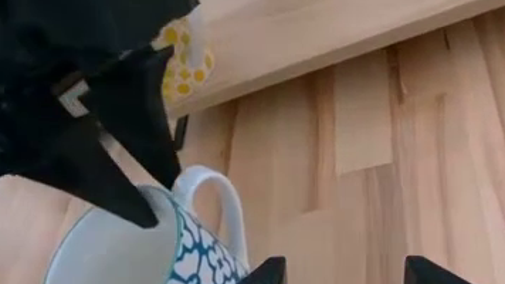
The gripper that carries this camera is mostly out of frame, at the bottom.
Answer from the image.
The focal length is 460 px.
In the wrist camera view, aligning the jaws with the mug at column 135, row 277 takes a move of 101 mm left and 70 mm down.
With the gripper as reference, the white handle sits to the left.
The remaining forward travel before the fingers are even with the mug at column 135, row 277 is 114 mm.
